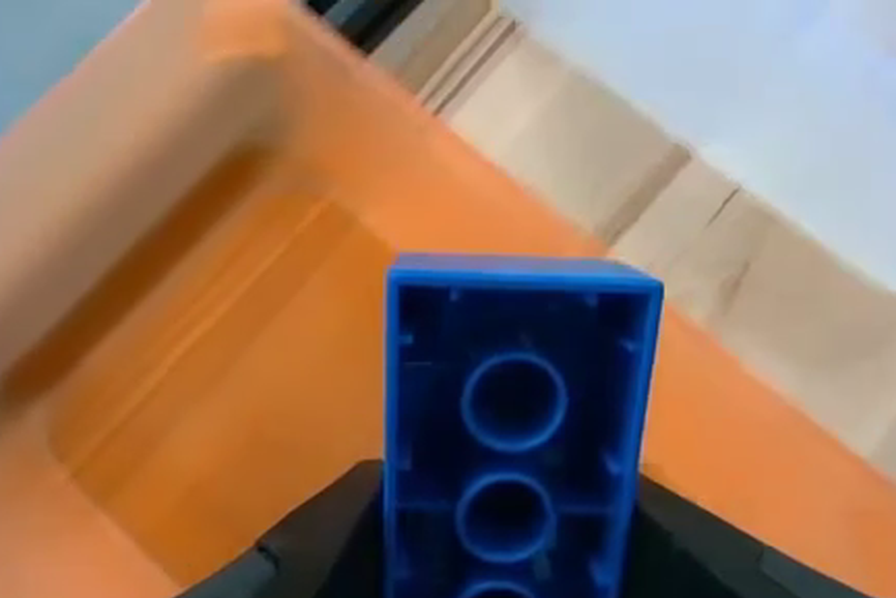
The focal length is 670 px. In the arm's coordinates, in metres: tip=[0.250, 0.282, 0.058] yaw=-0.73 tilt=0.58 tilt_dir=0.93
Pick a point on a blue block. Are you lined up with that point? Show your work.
Blue block: pixel (518, 487)
Where the gripper would land: (499, 495)
Offset right in the image ≈ 0.003 m
Offset up in the image ≈ 0.000 m
Image right, in the arm's axes = (cos(yaw), sin(yaw)) = (cos(-0.73), sin(-0.73)) = (0.745, -0.667)
Image up, in the arm's axes = (-sin(yaw), cos(yaw)) = (0.667, 0.745)
Move = offset right × image right + offset up × image up = 0.003 × (0.745, -0.667) + 0.000 × (0.667, 0.745) = (0.002, -0.002) m
Target = tip + move = (0.250, 0.282) + (0.002, -0.002) = (0.252, 0.280) m
Distance to move = √(0.002² + (-0.002)²) = 0.003 m
Lined up (within 0.02 m)? 0.003 < 0.02, so yes
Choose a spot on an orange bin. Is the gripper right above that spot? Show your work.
Orange bin: pixel (102, 354)
Where the gripper would land: (499, 495)
Offset right in the image ≈ -0.108 m
Offset up in the image ≈ 0.043 m
Image right, in the arm's axes = (cos(yaw), sin(yaw)) = (cos(-0.73), sin(-0.73)) = (0.745, -0.667)
Image up, in the arm's axes = (-sin(yaw), cos(yaw)) = (0.667, 0.745)
Move = offset right × image right + offset up × image up = -0.108 × (0.745, -0.667) + 0.043 × (0.667, 0.745) = (-0.052, 0.104) m
Target = tip + move = (0.250, 0.282) + (-0.052, 0.104) = (0.198, 0.386) m
Distance to move = √((-0.052)² + 0.104²) = 0.116 m
Lined up (within 0.02 m)? 0.116 ≥ 0.02, so no
